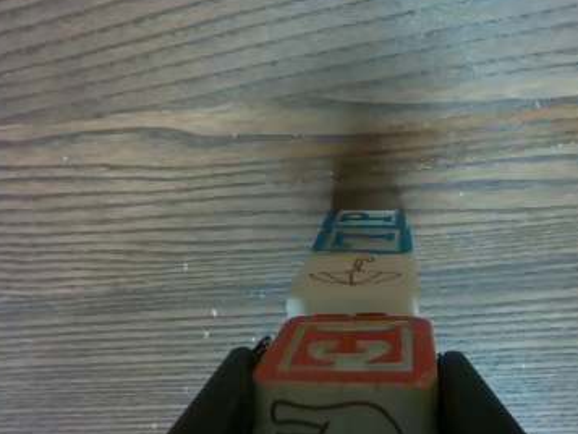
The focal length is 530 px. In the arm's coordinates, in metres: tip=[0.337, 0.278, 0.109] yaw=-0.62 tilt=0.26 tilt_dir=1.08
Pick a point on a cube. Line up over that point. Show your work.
Cube: at (345, 374)
Where the gripper would land: (363, 380)
Gap right in the picture ~ -0.003 m
Gap up in the picture ~ 0.009 m
Picture right, in the arm's axes = (cos(yaw), sin(yaw)) = (cos(-0.62), sin(-0.62)) = (0.814, -0.581)
Picture up, in the arm's axes = (-sin(yaw), cos(yaw)) = (0.581, 0.814)
Move = gap right * picture right + gap up * picture up = -0.003 * (0.814, -0.581) + 0.009 * (0.581, 0.814) = (0.003, 0.009) m
Target = tip + move = (0.337, 0.278) + (0.003, 0.009) = (0.340, 0.287) m
Distance to move = sqrt(0.003**2 + 0.009**2) = 0.009 m
Lined up to begin with (within 0.02 m)? 0.009 < 0.02, so yes
